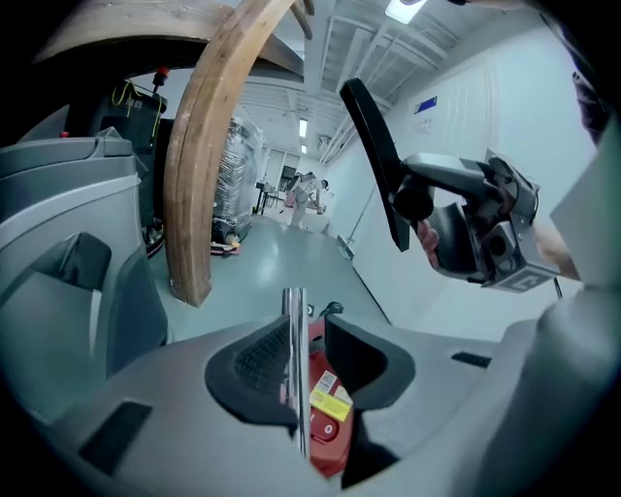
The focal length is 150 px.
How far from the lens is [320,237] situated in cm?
247.7

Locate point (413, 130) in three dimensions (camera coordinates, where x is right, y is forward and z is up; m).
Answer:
(0.947, 0.968, 1.074)

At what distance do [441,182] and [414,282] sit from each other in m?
0.953

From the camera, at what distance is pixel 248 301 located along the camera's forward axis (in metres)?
0.779

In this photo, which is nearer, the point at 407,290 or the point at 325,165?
the point at 407,290

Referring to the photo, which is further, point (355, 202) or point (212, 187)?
point (355, 202)

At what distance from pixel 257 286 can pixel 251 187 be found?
0.870m

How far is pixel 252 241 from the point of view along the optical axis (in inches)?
59.22

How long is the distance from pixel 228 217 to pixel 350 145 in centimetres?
346.5

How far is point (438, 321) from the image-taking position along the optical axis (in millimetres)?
580

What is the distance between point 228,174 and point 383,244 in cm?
136.5

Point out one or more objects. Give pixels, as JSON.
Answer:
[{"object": "wand", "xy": [293, 359]}]

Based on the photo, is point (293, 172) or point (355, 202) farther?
point (293, 172)

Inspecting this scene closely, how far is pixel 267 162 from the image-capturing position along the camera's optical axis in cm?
503.5

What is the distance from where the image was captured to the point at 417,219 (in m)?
0.132

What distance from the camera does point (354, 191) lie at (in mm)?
2272

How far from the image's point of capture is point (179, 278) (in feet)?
1.746

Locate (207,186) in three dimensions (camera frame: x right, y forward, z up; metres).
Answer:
(-0.402, 0.478, 0.235)
